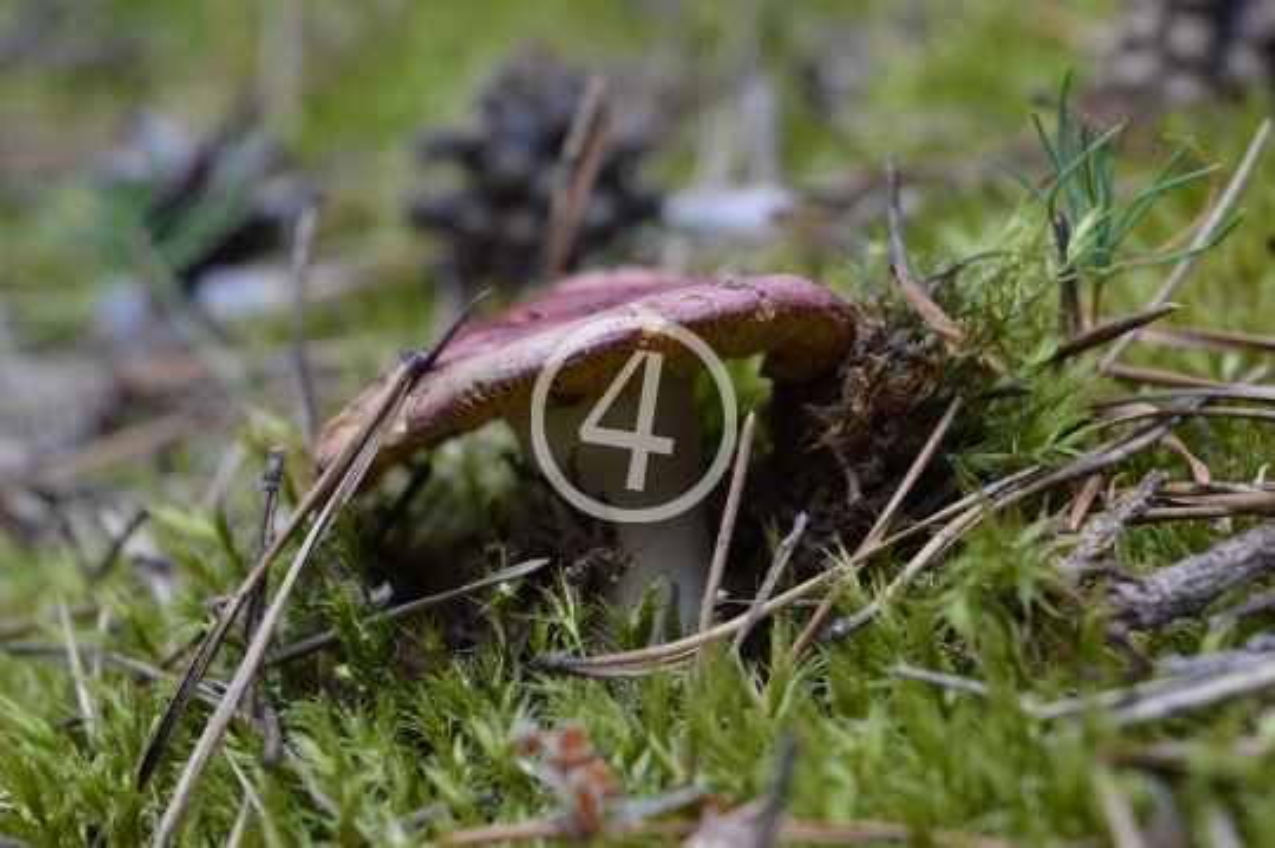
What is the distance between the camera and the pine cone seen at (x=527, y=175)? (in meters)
It's 0.371 meters away.
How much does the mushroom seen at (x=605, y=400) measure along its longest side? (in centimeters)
Somewhere around 6.9 centimeters.
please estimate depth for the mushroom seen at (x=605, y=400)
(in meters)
Roughly 0.219 meters.
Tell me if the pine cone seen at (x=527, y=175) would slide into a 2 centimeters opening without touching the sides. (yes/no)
No.
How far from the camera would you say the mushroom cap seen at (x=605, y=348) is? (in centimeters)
19.8 centimeters or so.
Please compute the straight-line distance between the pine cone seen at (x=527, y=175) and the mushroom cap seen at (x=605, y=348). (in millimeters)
Around 180 millimeters.
